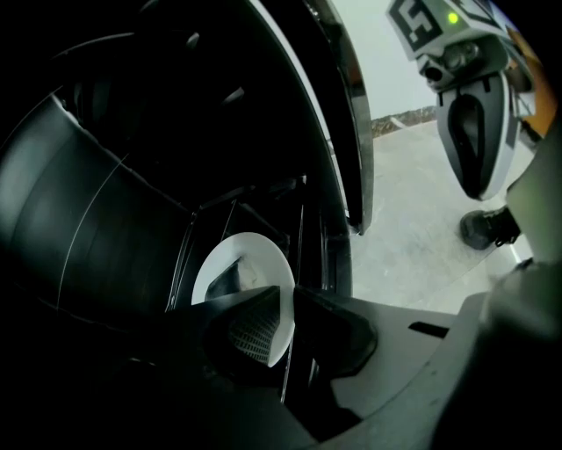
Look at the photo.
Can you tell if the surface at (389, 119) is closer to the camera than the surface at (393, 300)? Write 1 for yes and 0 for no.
0
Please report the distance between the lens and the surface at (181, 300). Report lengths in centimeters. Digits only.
18.5
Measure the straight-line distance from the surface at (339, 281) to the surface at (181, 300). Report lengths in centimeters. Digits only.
31.4
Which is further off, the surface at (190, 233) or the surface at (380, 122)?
surface at (380, 122)
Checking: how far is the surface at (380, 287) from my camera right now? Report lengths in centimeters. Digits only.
25.4
